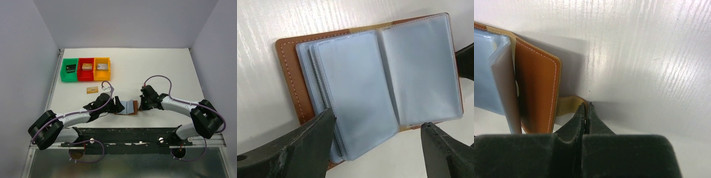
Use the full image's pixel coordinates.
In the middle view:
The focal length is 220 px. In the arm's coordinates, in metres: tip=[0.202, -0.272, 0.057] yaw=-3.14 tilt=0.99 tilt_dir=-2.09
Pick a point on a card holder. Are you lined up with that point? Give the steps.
Card holder: at (374, 87)
Where the gripper would land if lowered vertically: (357, 122)
Error right in the picture ≈ 0.016 m
Error up in the picture ≈ 0.028 m
Picture right, in the arm's axes = (cos(yaw), sin(yaw)) = (cos(-3.14), sin(-3.14)) = (-1.000, -0.002)
Picture up, in the arm's axes = (-sin(yaw), cos(yaw)) = (0.002, -1.000)
Move = error right × picture right + error up × picture up = 0.016 × (-1.000, -0.002) + 0.028 × (0.002, -1.000) = (-0.016, -0.028) m
New position = tip + move = (0.202, -0.272) + (-0.016, -0.028) = (0.186, -0.300) m
Distance to move = √((-0.016)² + (-0.028)²) = 0.032 m
Lined up (within 0.02 m)? 0.032 ≥ 0.02, so no
